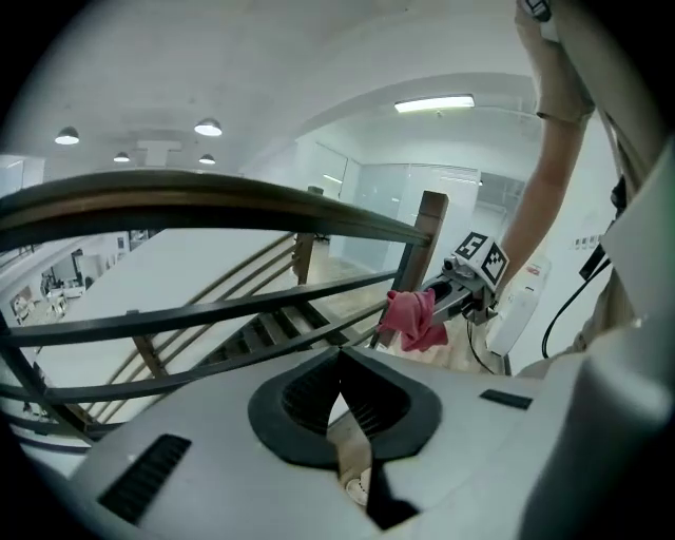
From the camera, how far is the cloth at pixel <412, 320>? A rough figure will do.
8 in
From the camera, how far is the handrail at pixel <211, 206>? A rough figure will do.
7 in
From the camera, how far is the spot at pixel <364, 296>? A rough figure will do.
93 in
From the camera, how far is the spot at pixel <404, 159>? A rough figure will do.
109 in
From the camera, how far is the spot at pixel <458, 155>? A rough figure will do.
81 in
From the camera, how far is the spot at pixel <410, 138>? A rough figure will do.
101 in
